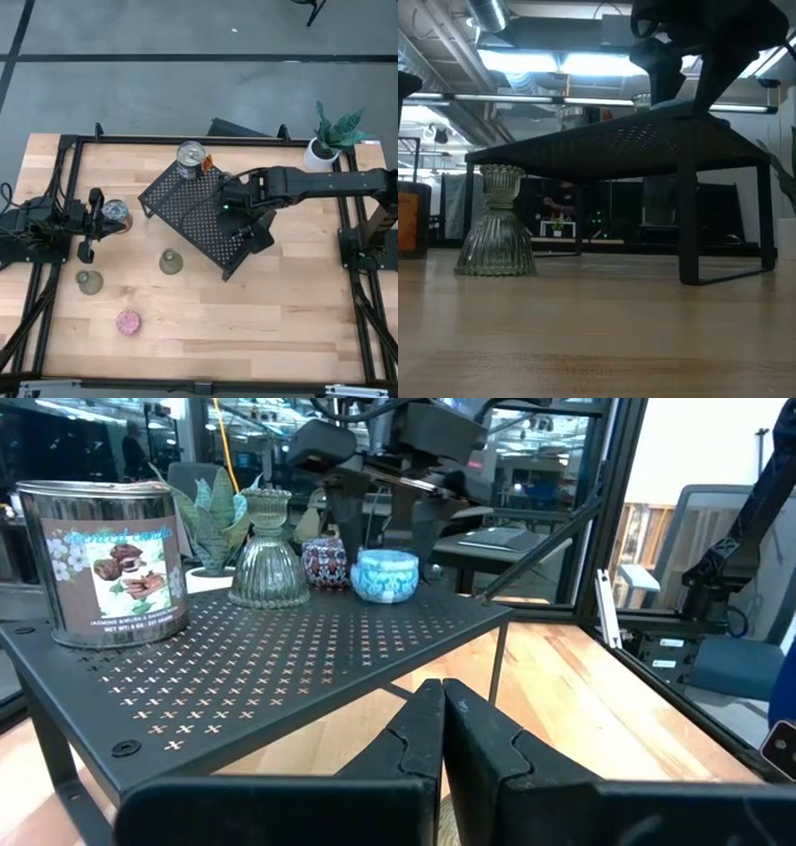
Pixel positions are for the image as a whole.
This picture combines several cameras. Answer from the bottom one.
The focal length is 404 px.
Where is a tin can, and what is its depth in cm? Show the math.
Pixel: (100, 554)
Endpoints: (95, 483), (117, 647)
Size in pixels = sqrt((117 - 95)^2 + (647 - 483)^2) = 165 px
Actual size: about 9.3 cm
Distance from the camera = focal length * actual size / size in pixels = 404 * 9.3 / 165 = 22.8 cm
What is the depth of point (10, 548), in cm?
213.4
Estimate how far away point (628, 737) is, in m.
0.430
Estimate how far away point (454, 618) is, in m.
0.336
